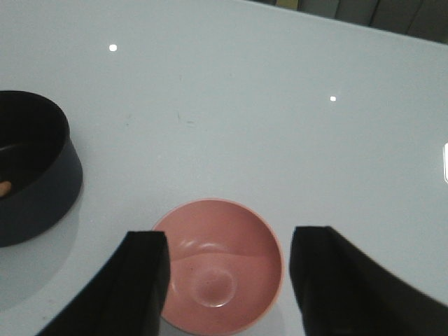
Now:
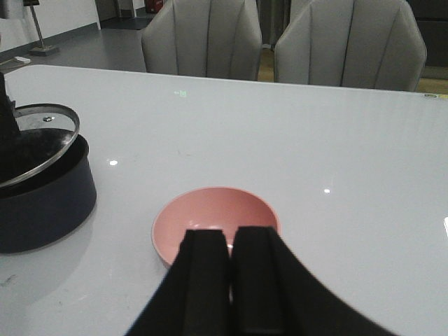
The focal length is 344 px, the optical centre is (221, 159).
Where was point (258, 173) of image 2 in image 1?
[266, 156]
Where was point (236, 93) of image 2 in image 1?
[250, 26]
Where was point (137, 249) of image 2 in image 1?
hidden
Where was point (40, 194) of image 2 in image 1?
[13, 202]
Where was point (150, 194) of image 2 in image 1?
[143, 175]
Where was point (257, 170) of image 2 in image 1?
[265, 151]
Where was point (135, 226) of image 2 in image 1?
[125, 220]
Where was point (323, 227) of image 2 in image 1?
hidden
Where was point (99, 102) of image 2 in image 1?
[86, 26]
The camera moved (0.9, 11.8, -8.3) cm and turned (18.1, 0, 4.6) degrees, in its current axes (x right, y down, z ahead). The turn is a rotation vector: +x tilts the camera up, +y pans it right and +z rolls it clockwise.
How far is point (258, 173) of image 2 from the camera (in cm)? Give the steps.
In image 1: (266, 156)
Lens distortion: small
With the camera's turn undone = (266, 156) rotated by (-18.1, 0, -4.6) degrees = (272, 264)
Shift in y = 264 - 173 = 91 px
Pixels from centre = 264 - 159 = 105 px
Depth = (focal length × move down - pixels from centre × move ahead) / shift = (344 × 11.8 - 105 × (-8.3)) / 91 = (4059.2 - (-871.5)) / 91 = 4930.7 / 91 = 54.2 cm
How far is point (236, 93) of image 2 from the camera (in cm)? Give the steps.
In image 1: (250, 26)
Lens distortion: small
With the camera's turn undone = (250, 26) rotated by (-18.1, 0, -4.6) degrees = (242, 139)
Shift in y = 139 - 93 = 46 px
Pixels from centre = 139 - 159 = -20 px
Depth = (focal length × move down - pixels from centre × move ahead) / shift = (344 × 11.8 - (-20) × (-8.3)) / 46 = (4059.2 - 166) / 46 = 3893.2 / 46 = 84.6 cm
